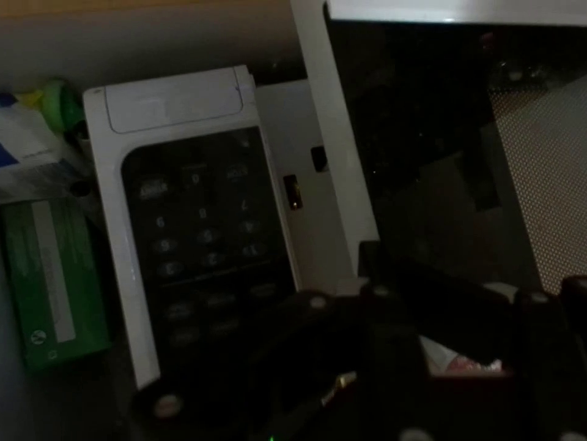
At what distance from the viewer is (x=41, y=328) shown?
38.2 cm

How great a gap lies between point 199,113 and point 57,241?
213 mm

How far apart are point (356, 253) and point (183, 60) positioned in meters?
0.189

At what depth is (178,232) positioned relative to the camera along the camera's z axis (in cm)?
24.6

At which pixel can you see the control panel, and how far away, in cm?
(205, 233), 24.8 cm

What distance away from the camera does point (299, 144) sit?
29.6cm

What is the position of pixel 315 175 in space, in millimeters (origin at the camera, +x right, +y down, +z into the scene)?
(15, -30, 294)

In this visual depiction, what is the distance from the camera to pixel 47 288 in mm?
385

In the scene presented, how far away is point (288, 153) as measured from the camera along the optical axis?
11.54 inches

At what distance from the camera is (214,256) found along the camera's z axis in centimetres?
24.7

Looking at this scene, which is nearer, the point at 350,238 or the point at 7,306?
the point at 350,238

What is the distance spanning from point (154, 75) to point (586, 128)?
0.248 meters

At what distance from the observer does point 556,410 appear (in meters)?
0.074

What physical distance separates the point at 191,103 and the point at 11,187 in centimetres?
14.7

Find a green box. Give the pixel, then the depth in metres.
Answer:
[55, 282], 0.387 metres

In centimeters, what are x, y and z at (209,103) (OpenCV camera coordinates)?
(-4.8, -6.7, 25.9)

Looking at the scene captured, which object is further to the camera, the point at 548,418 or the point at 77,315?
the point at 77,315

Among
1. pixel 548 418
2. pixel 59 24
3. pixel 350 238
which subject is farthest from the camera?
pixel 59 24

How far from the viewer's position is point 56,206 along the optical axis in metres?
0.386
